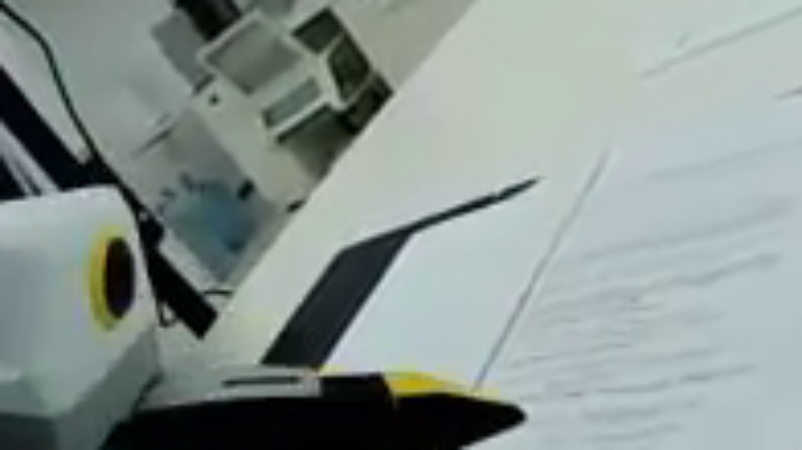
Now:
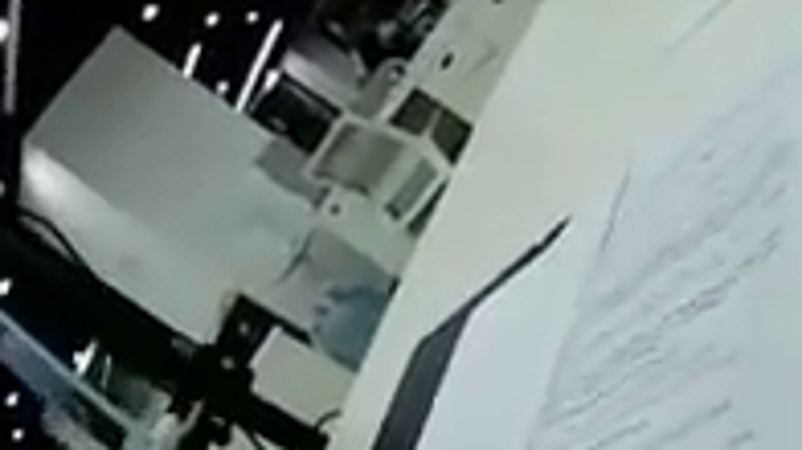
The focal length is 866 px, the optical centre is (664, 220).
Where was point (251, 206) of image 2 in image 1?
[133, 71]
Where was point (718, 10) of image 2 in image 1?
[692, 54]
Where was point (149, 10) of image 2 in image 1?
out of view
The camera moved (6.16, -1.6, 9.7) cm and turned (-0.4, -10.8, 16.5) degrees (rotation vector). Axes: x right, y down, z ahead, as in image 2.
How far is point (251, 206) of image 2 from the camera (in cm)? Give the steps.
Same point in image 1: (133, 71)
Lens distortion: too large to triangulate
Depth by eye ≈ 423.5 cm
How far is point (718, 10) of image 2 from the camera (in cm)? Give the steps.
Same point in image 1: (692, 54)
Lens distortion: small
Corrected for the turn = (692, 54) rotated by (0.4, 10.8, -16.5) degrees = (805, 20)
Shift in x = 805 - 718 = 87 px
Pixels from centre = 805 - 664 = 141 px
Depth = (focal length · move right - pixels from centre · move ahead) / shift = (866 · 6.16 - 141 · 9.7) / 87 = (5334.56 - 1367.7) / 87 = 3966.86 / 87 = 45.6 cm
